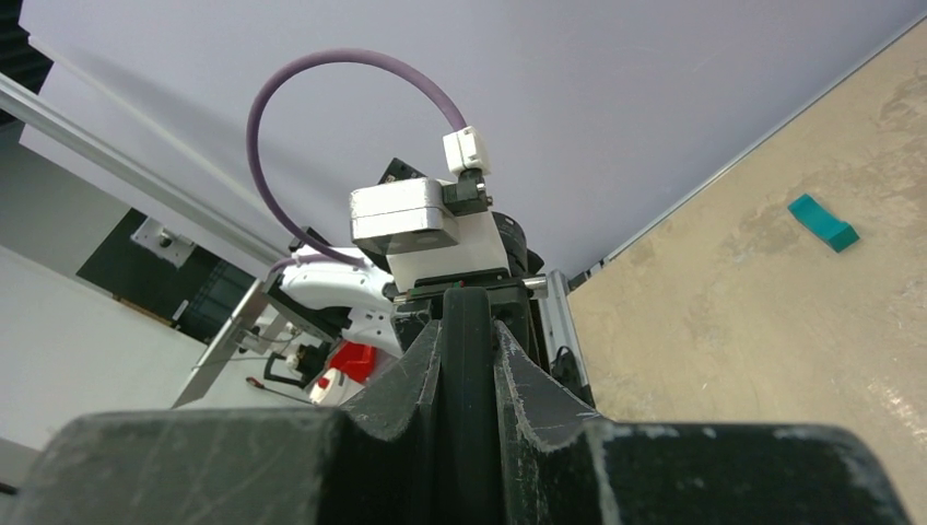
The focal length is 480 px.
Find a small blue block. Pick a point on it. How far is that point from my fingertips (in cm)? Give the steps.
Where the fingertips would meet: pixel (466, 353), depth ≈ 14.8 cm
Small blue block: pixel (835, 232), depth ≈ 48.9 cm
Forward = object depth - fingertip depth = 48.9 - 14.8 = 34.1 cm
Right of the fingertips ≈ 38.1 cm
Down from the fingertips ≈ -6.4 cm
Total distance = sqrt(forward^2 + right^2 + down^2) = sqrt(34.1^2 + 38.1^2 + (-6.4)^2) = 51.5 cm
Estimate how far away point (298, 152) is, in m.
0.813
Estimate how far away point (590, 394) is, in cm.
65.7
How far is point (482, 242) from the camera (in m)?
0.233
